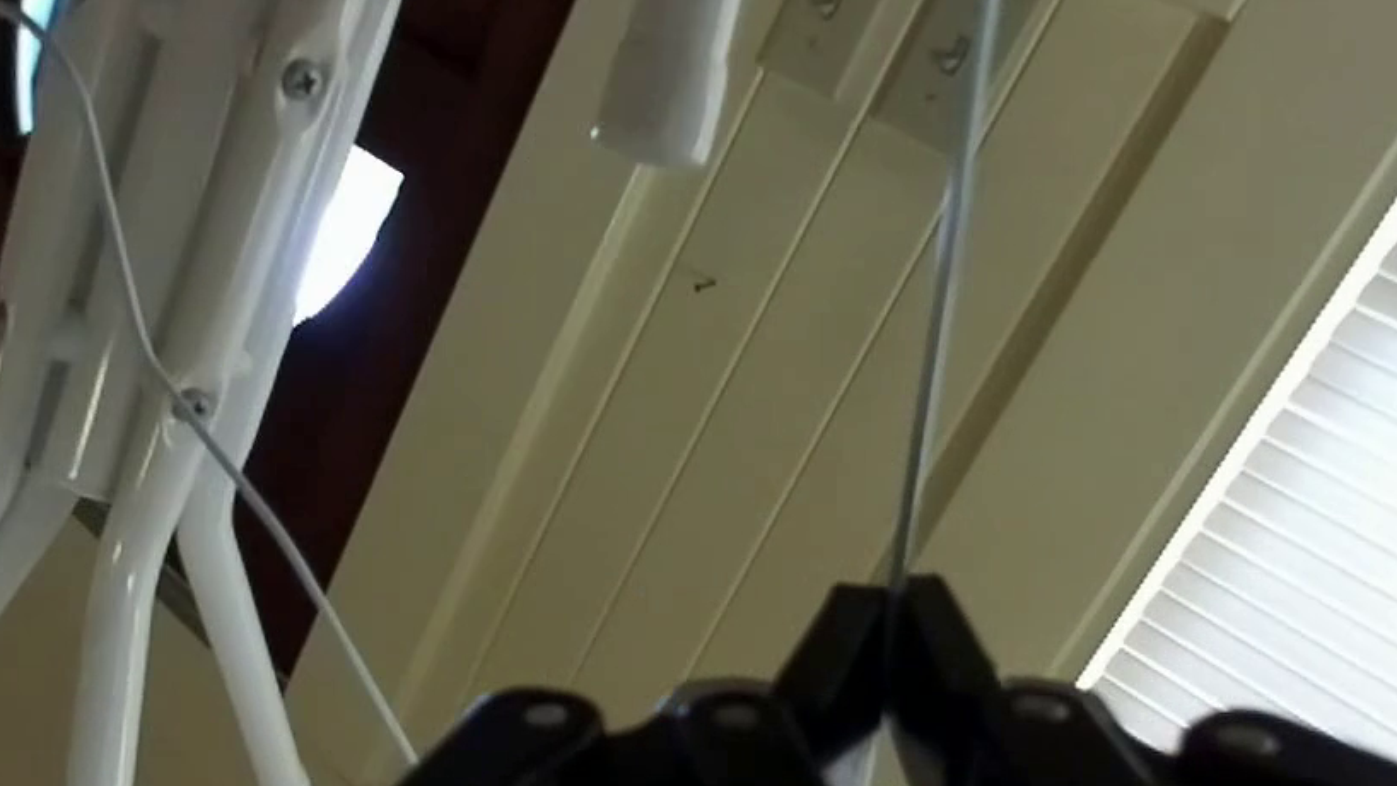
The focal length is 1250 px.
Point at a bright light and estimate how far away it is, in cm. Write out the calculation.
Pixel: (376, 185)
Edge pixels: (313, 314), (379, 160)
Size in the image = sqrt((379 - 313)^2 + (314 - 160)^2) = 168 px
Physical size: about 15.3 cm
Distance = focal length * physical size / size in the image = 1250 * 15.3 / 168 = 113.8 cm
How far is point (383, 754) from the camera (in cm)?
109.1
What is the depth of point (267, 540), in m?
1.176
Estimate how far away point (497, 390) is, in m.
1.014
